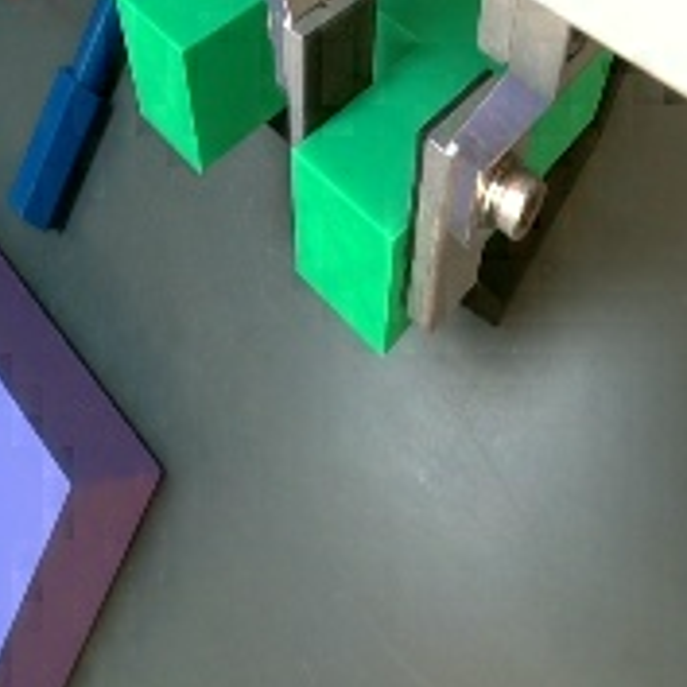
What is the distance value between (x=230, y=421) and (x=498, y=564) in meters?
0.115

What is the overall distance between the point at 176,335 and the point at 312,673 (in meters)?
0.121

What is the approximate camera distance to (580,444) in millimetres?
201

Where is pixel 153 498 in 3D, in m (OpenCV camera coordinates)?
(-0.085, 0.052, 0.269)

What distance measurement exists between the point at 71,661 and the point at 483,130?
0.261 metres

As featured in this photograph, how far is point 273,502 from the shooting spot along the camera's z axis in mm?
245

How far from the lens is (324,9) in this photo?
138mm

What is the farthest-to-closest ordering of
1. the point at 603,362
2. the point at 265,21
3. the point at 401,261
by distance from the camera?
the point at 603,362 > the point at 265,21 > the point at 401,261

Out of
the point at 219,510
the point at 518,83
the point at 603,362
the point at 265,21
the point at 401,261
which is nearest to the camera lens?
the point at 518,83

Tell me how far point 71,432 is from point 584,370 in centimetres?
19.2

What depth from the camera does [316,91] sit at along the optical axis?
144 mm

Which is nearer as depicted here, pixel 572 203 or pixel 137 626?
pixel 572 203

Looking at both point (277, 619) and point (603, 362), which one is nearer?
point (603, 362)

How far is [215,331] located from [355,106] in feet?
0.419

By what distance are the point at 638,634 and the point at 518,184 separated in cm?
13.5

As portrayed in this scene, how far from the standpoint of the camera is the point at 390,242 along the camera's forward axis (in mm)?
133

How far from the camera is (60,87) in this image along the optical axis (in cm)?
27.5

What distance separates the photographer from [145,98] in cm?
19.0

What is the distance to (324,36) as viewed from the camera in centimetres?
13.7

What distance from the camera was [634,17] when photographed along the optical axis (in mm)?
69

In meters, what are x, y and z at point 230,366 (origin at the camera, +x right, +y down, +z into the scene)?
(-0.047, 0.007, 0.256)

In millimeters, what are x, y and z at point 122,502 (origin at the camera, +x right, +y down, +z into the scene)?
(-91, 49, 248)

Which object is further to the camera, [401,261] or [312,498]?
[312,498]
